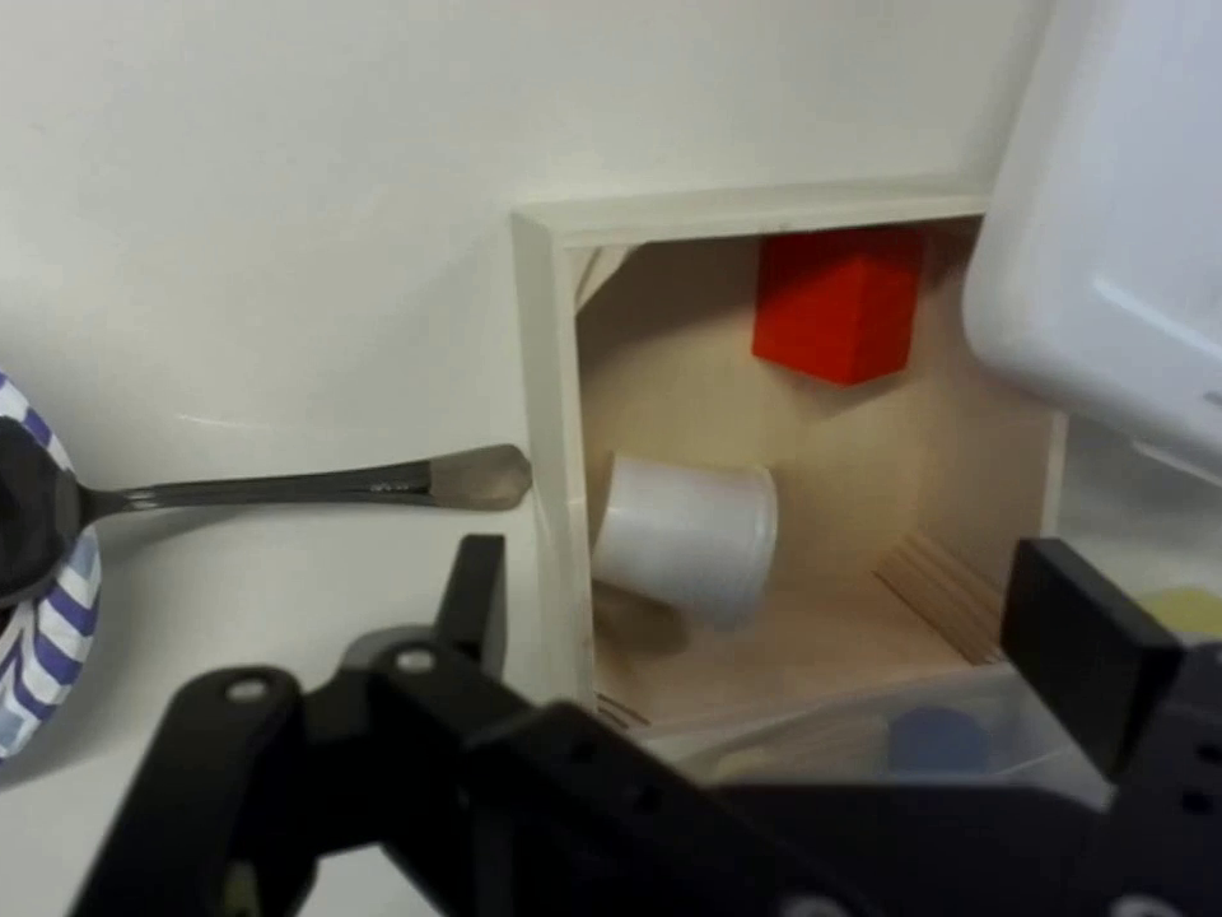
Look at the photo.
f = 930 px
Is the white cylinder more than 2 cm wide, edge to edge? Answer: yes
